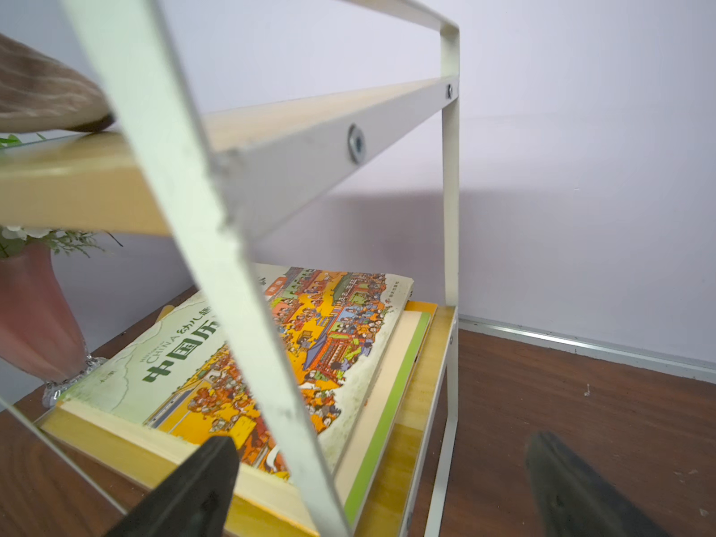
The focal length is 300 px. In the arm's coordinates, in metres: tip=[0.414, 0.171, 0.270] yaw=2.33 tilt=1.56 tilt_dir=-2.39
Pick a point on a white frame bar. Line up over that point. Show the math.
White frame bar: at (121, 28)
Going straight down, the gripper lands at: (364, 438)
Gap right in the picture ≈ -0.020 m
Gap up in the picture ≈ -0.013 m, ignoring height (the point only appears above the landing spot because of the viewpoint)
Picture right, in the arm's axes = (cos(yaw), sin(yaw)) = (cos(2.33), sin(2.33)) = (-0.688, 0.725)
Picture up, in the arm's axes = (-sin(yaw), cos(yaw)) = (-0.725, -0.688)
Move = gap right × picture right + gap up × picture up = -0.020 × (-0.688, 0.725) + (-0.013) × (-0.725, -0.688) = (0.023, -0.006) m
Goal = tip + move = (0.414, 0.171) + (0.023, -0.006) = (0.437, 0.165) m
Length of the move = √(0.023² + (-0.006)²) = 0.024 m
Already lined up (within 0.02 m)? 0.024 ≥ 0.02, so no
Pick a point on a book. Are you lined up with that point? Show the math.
Book: at (168, 396)
Going straight down, the gripper lands at: (364, 438)
Gap right in the picture ≈ -0.159 m
Gap up in the picture ≈ 0.097 m
Picture right, in the arm's axes = (cos(yaw), sin(yaw)) = (cos(2.33), sin(2.33)) = (-0.688, 0.725)
Picture up, in the arm's axes = (-sin(yaw), cos(yaw)) = (-0.725, -0.688)
Move = gap right × picture right + gap up × picture up = -0.159 × (-0.688, 0.725) + 0.097 × (-0.725, -0.688) = (0.039, -0.182) m
Goal = tip + move = (0.414, 0.171) + (0.039, -0.182) = (0.453, -0.011) m
Length of the move = √(0.039² + (-0.182)²) = 0.186 m
Lined up (within 0.02 m)? 0.186 ≥ 0.02, so no
